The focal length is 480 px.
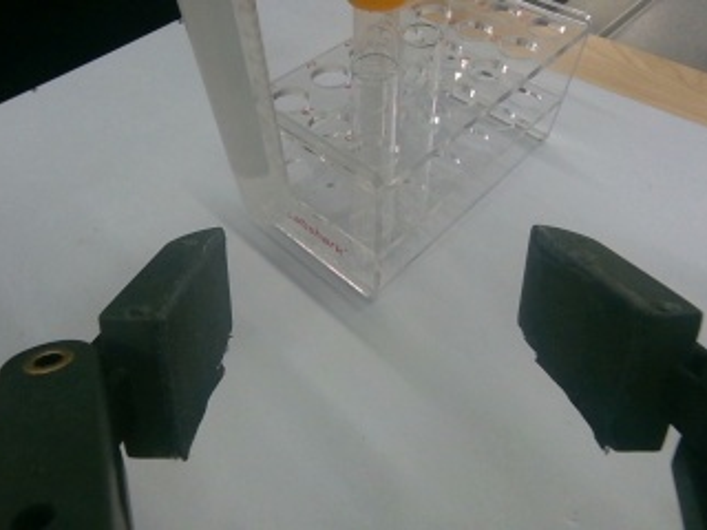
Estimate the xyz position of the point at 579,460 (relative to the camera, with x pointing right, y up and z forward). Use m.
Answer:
(0.084, -0.073, 0.180)

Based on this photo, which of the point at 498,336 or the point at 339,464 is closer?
the point at 339,464

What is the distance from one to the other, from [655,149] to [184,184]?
0.895ft

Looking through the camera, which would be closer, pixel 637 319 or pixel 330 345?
pixel 637 319

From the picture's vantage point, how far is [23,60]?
0.433 meters

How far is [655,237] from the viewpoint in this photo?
0.243m

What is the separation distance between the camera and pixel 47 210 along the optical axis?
25.9 cm

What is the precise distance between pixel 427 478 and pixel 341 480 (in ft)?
0.104

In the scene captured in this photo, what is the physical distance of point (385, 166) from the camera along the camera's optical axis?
0.575 feet

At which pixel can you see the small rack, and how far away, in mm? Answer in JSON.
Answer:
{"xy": [405, 142], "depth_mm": 184}

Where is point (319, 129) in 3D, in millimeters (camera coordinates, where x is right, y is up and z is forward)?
(-14, 54, 190)

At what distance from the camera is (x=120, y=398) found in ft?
0.223

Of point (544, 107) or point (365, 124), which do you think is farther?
point (544, 107)

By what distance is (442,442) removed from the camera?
0.605 ft

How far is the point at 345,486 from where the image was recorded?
6.90 inches

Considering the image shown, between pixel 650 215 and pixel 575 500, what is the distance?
0.509ft

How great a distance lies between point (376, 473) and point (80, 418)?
0.462ft

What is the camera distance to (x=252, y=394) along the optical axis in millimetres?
196
